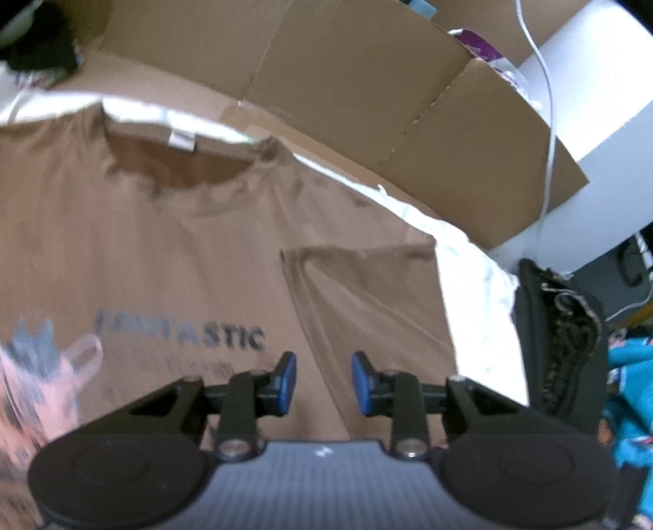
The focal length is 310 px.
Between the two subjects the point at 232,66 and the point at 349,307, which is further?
the point at 232,66

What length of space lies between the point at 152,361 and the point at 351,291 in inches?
6.41

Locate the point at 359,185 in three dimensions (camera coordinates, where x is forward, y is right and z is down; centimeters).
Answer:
(33.3, 4.2, -11.6)

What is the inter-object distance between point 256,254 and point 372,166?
0.804 feet

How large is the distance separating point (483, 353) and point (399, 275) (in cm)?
14.5

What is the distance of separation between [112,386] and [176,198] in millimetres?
145

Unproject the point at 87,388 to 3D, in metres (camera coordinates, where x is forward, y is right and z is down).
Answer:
(0.128, -0.136, 0.059)

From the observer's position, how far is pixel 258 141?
0.880 ft

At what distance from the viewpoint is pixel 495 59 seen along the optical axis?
264mm

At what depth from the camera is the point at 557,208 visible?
0.340m

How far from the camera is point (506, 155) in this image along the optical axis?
12.21 inches

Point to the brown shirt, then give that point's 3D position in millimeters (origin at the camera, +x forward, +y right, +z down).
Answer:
[172,261], at (189, -103, -17)

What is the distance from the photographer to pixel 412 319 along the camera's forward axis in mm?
270

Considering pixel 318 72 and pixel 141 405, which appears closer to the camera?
pixel 141 405

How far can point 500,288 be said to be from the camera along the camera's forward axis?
383 millimetres

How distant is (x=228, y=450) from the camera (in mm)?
57

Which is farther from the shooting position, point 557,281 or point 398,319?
point 557,281

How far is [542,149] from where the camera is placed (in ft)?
0.920
